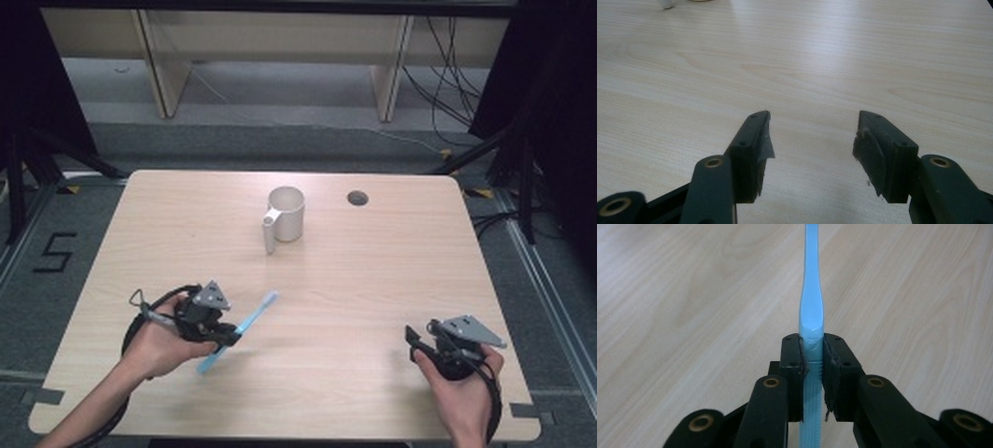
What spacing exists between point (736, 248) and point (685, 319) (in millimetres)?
79

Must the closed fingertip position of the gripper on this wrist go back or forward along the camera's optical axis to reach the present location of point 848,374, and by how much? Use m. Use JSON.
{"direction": "back", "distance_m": 0.039}

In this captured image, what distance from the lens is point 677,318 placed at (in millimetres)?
163

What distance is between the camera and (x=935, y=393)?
153 mm

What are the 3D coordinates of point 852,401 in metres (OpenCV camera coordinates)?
(0.022, 0.025, 0.077)

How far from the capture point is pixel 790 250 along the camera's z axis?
0.617 ft

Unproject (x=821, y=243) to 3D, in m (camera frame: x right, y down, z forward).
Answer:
(0.025, -0.088, 0.192)

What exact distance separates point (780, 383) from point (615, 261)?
20.3 centimetres

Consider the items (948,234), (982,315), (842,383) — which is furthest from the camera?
(948,234)

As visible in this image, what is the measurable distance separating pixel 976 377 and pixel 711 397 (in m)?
0.204

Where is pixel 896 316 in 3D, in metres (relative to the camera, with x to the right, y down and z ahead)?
(0.086, -0.017, 0.172)

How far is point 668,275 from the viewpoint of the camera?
0.174 meters

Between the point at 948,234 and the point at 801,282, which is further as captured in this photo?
the point at 948,234

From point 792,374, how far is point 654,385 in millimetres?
126

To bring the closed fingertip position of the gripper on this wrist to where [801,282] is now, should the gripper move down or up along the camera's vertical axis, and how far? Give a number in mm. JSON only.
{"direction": "up", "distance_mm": 55}

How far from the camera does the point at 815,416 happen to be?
102 millimetres

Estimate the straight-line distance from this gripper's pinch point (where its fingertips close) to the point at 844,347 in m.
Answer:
0.028

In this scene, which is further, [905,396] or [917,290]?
[917,290]

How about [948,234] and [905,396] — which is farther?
[948,234]

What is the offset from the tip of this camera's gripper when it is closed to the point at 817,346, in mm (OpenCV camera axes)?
(1, -2, -16)

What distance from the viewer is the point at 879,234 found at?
199mm

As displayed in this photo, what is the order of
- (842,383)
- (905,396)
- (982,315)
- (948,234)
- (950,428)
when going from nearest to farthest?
(950,428) → (842,383) → (905,396) → (982,315) → (948,234)

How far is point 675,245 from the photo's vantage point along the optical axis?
0.604ft

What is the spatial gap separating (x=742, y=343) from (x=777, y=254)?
0.293ft

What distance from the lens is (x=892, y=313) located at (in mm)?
173

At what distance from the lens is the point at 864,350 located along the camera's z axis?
161 millimetres
